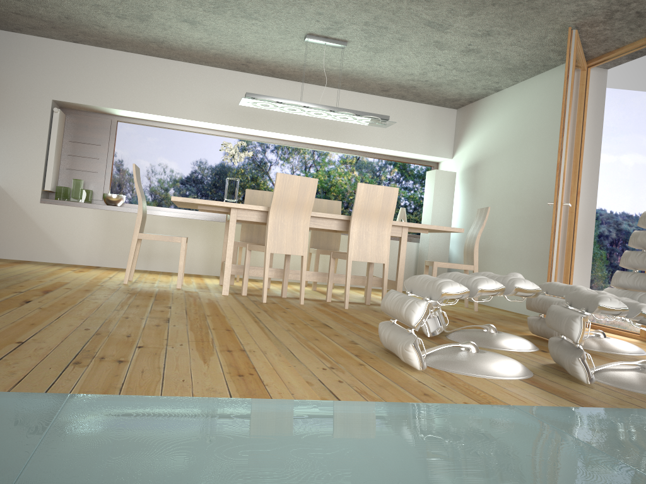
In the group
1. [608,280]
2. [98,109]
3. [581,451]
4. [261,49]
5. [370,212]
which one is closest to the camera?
[581,451]

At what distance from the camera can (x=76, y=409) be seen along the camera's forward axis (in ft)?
4.81

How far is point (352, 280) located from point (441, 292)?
9.75 ft

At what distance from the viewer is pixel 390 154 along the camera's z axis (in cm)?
751

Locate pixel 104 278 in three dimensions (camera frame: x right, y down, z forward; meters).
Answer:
(-1.93, 0.47, 4.95)

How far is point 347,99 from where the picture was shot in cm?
702

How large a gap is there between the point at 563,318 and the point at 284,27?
3.74 m

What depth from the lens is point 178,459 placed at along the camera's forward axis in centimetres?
121

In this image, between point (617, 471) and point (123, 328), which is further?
point (123, 328)

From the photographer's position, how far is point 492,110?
21.4 ft

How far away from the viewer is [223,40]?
566cm

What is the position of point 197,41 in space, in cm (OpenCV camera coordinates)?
(-130, -190, 576)

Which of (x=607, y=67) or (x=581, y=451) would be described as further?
(x=607, y=67)

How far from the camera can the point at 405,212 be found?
732 centimetres

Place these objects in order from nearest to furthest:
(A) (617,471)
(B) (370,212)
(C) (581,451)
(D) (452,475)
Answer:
(D) (452,475) → (A) (617,471) → (C) (581,451) → (B) (370,212)

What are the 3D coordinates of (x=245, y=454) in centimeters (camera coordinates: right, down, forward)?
(-18, 52, 128)

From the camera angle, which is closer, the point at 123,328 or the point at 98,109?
the point at 123,328

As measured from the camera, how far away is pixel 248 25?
5.19 metres

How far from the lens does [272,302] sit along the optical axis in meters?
4.43

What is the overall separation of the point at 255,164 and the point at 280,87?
1030 mm

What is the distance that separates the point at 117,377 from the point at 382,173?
6.08m

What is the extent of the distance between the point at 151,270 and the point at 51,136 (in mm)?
1836

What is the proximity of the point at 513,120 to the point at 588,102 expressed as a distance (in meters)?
0.89
